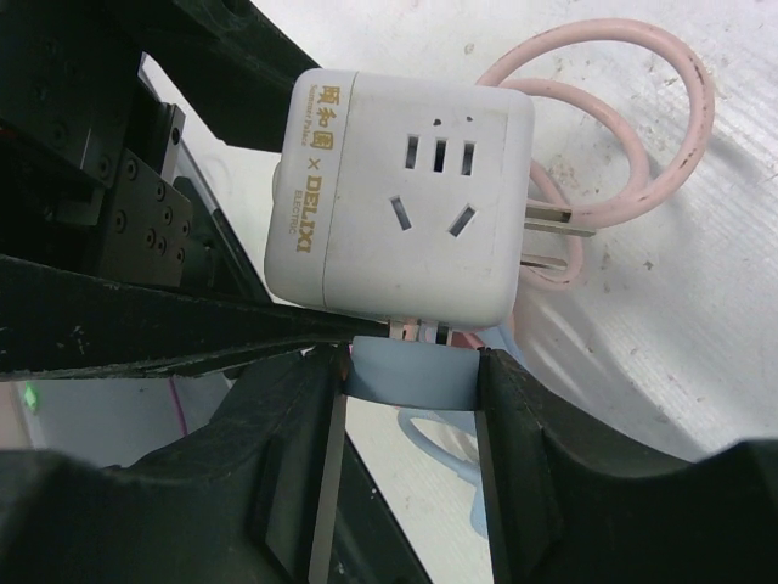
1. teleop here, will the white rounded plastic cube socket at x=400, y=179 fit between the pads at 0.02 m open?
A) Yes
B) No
B) No
